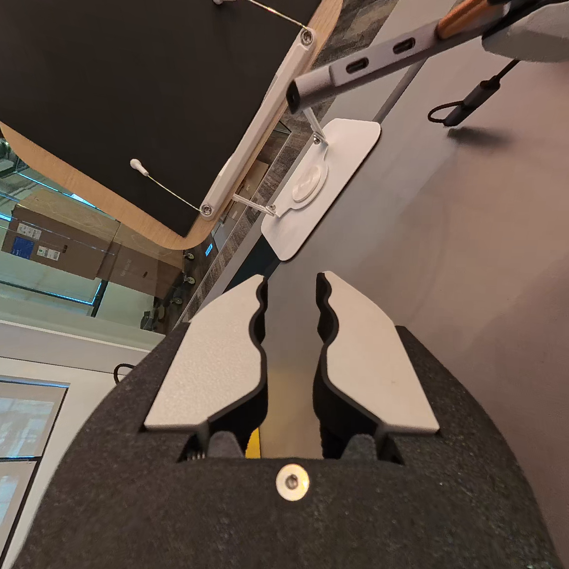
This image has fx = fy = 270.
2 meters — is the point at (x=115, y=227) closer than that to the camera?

No

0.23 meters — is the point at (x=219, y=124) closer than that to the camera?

No

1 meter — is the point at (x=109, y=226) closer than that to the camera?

No

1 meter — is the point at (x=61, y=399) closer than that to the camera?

No

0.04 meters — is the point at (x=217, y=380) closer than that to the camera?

No

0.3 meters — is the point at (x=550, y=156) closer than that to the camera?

Yes

